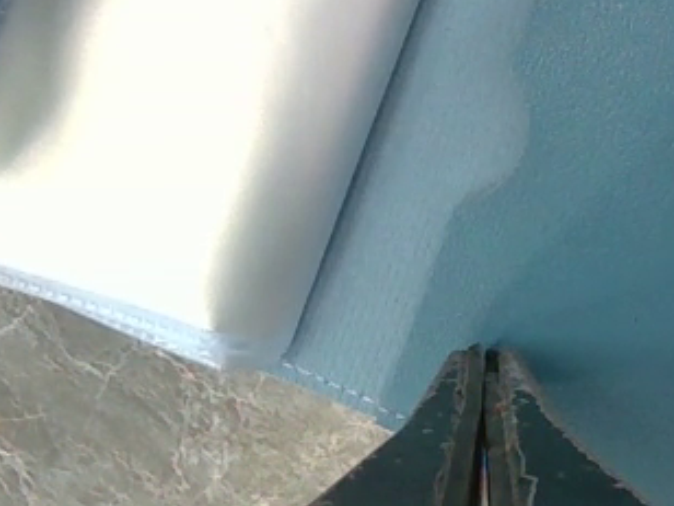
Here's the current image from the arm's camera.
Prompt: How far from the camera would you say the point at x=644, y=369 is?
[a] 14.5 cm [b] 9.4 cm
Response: a

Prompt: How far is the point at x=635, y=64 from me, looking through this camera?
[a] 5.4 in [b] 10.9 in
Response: a

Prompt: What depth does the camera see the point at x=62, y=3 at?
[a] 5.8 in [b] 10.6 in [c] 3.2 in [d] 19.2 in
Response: a

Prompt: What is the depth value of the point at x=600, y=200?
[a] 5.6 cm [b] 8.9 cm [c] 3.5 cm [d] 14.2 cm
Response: d

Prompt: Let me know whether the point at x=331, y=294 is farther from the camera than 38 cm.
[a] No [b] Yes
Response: a

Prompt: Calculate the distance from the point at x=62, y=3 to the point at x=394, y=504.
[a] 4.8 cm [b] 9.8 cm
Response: b

